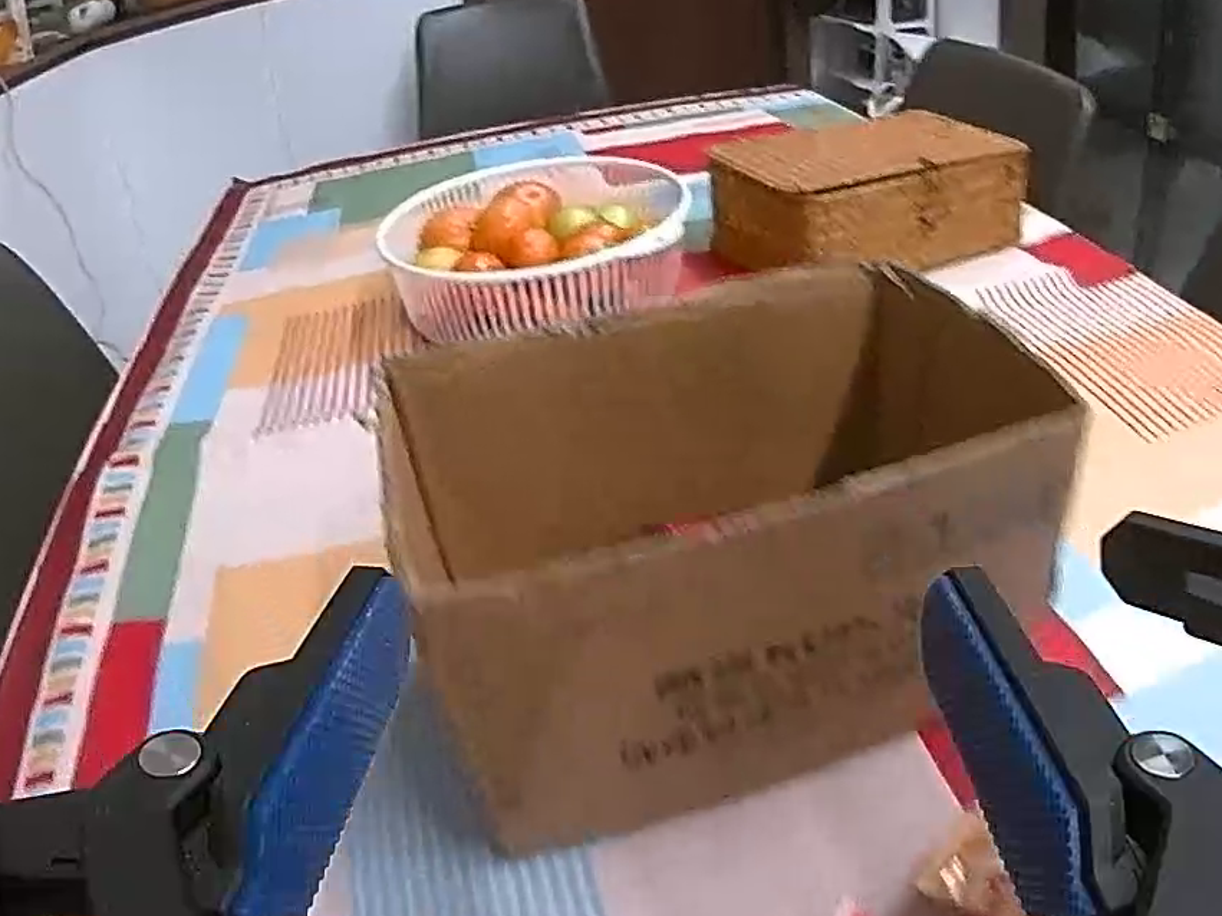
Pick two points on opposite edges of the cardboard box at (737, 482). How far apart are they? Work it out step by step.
True size ≈ 20.3 cm
Opposite edges: (695, 293), (803, 775)
Apparent size = √((803 - 695)² + (775 - 293)²) = 494 px
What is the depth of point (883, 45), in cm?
214.8
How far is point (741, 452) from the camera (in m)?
0.414
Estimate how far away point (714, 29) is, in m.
2.522
